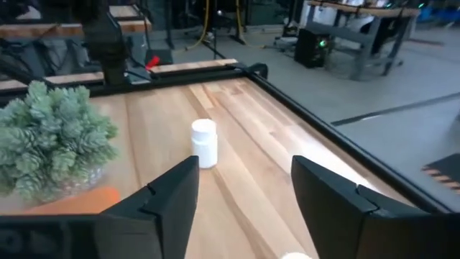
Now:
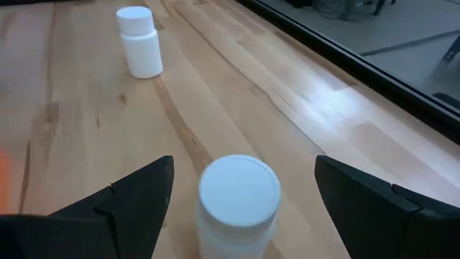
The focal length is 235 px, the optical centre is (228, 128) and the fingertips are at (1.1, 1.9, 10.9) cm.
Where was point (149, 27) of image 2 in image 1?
[212, 136]
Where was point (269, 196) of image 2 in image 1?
out of view
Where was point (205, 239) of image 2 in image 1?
out of view
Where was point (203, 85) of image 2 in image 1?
[249, 175]
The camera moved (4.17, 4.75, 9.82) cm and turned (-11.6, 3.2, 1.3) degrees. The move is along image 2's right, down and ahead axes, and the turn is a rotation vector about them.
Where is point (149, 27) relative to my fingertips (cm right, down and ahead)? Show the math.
Same point in image 1: (212, 136)
Lens distortion: small
Corrected for the turn = (212, 136) rotated by (11.6, -3.2, -1.3) degrees = (198, 88)
Disparity in y = 88 - 27 = 61 px
Pixels from centre = 88 - 128 = -40 px
Depth = (focal length * move down - pixels from centre * move ahead) / disparity = (235 * 4.75 - (-40) * 9.82) / 61 = (1116.25 - (-392.8)) / 61 = 1509.05 / 61 = 24.7 cm
Right of the camera = (x - centre x) * depth / focal length = (149 - 228) * 24.7 / 235 = -8.3 cm
Down from the camera = (y - centre y) * depth / focal length = (27 - 128) * 24.7 / 235 = -10.6 cm
Offset = (right, down, depth) - fingertips = (-8.3, -10.6, 24.7) - (1.1, 1.9, 10.9) = (-9.4, -12.5, 13.8) cm
Between the fingers? no
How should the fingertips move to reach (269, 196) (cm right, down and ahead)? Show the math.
Same point in image 1: out of view, so can't triangulate
Estimated depth ≈ 9.9 cm
Right of the camera = (x - centre x) * depth / focal length = (269 - 228) * 9.9 / 235 = 1.7 cm
Down from the camera = (y - centre y) * depth / focal length = (196 - 128) * 9.9 / 235 = 2.9 cm
Offset = (right, down, depth) - fingertips = (1.7, 2.9, 9.9) - (1.1, 1.9, 10.9) = (0.6, 1.0, -1.0) cm
Between the fingers? yes
